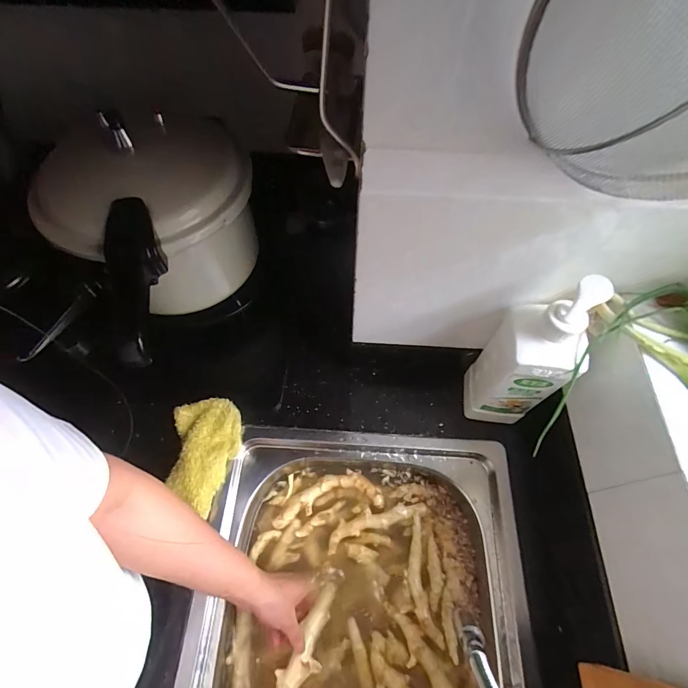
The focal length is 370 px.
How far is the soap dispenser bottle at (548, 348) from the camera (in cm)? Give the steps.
Edge pixels: (591, 274), (485, 421)
Real size: about 22.4 cm
Apparent size = sqrt((591 - 485)^2 + (421 - 274)^2) = 181 px
Depth = focal length * real size / apparent size = 370 * 22.4 / 181 = 45.8 cm
